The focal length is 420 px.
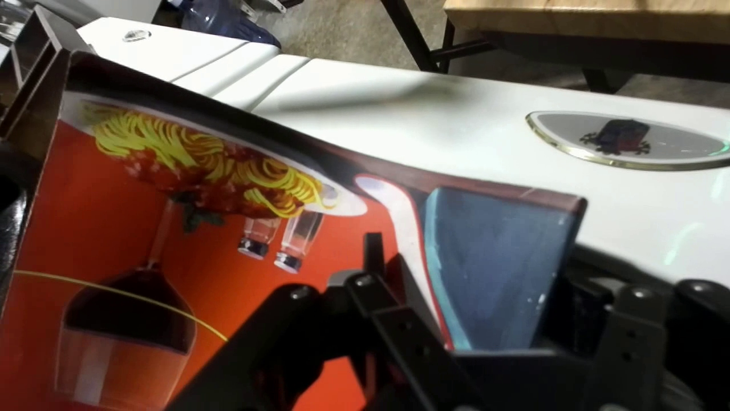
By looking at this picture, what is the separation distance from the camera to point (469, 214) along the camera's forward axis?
147 millimetres

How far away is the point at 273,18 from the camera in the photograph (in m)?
1.828

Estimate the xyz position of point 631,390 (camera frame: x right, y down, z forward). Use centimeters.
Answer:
(4.6, 3.2, 7.4)

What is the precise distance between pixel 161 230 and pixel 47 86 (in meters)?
0.362

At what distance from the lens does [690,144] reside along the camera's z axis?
182 millimetres

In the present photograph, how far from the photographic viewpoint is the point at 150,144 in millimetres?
182

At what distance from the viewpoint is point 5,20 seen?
164.3 cm

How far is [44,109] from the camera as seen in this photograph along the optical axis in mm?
434

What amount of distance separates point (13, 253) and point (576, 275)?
0.359 m

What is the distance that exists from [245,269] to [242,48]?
0.306 metres

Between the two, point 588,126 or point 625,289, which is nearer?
point 625,289

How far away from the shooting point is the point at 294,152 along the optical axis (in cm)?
18.2

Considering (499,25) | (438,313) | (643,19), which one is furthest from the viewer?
(499,25)

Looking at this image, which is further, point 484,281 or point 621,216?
point 621,216

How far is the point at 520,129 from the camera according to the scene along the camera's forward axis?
0.229 m

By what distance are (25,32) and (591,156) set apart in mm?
761

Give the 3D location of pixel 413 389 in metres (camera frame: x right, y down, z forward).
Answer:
(0.008, 0.033, 0.076)

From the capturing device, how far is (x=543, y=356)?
97mm

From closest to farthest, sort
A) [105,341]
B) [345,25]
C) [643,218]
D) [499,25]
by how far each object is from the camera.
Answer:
[643,218], [105,341], [499,25], [345,25]

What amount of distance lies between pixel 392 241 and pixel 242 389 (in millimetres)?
91

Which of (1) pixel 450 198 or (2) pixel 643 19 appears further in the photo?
(2) pixel 643 19

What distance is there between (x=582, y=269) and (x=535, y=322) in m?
0.057

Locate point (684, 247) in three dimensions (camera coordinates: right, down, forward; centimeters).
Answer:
(11.6, 1.4, 15.4)
